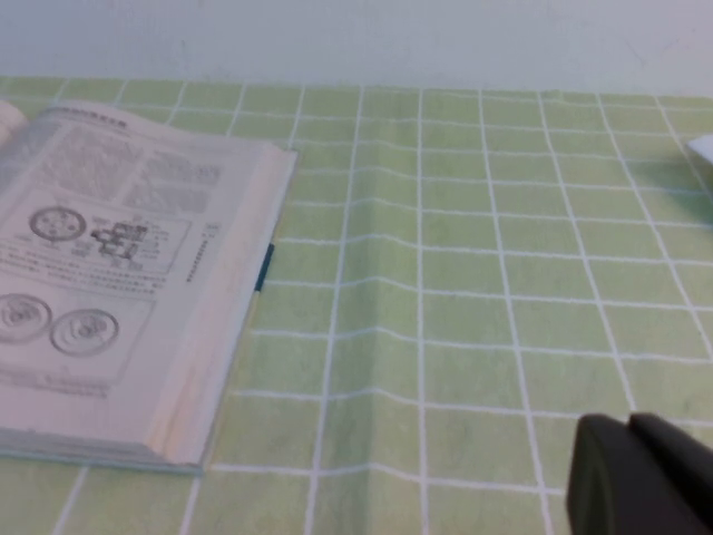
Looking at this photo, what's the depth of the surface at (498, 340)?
Around 36.5 centimetres.
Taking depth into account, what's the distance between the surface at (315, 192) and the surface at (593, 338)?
Around 20.7 centimetres.
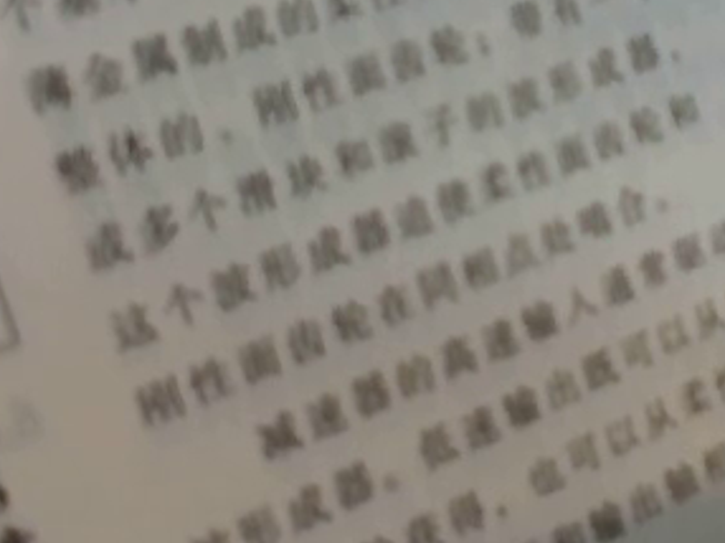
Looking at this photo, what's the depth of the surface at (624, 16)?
Around 11.0 centimetres.
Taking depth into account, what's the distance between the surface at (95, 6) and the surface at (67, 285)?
Around 1.8 centimetres.
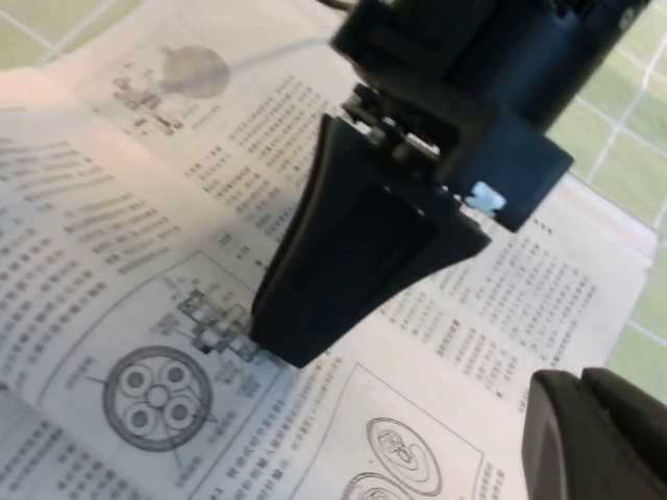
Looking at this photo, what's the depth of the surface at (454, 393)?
Around 27.6 centimetres.
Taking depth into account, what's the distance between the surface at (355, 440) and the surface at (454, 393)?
Around 5.4 centimetres.
